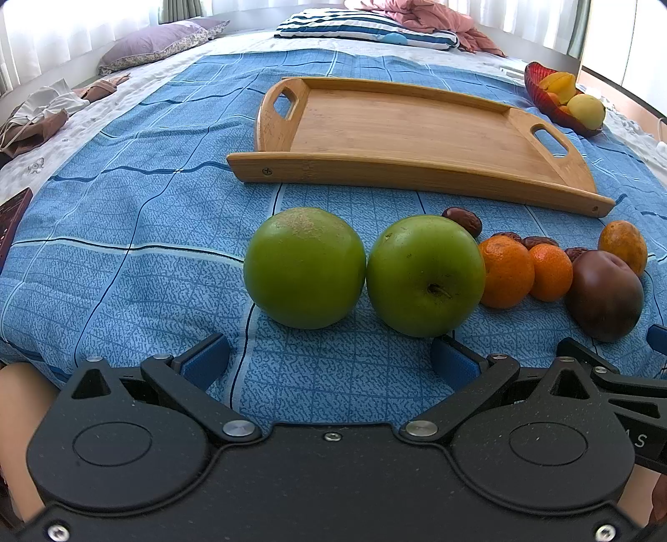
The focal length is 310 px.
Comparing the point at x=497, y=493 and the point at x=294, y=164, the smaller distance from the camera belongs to the point at x=497, y=493.
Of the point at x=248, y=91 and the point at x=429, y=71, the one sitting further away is the point at x=429, y=71.
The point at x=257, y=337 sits 15.0 cm from the camera.
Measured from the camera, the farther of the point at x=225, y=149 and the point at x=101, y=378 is the point at x=225, y=149.
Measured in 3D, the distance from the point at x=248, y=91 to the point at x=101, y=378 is 42.5 cm.
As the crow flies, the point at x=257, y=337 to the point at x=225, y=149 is 20.4 cm.
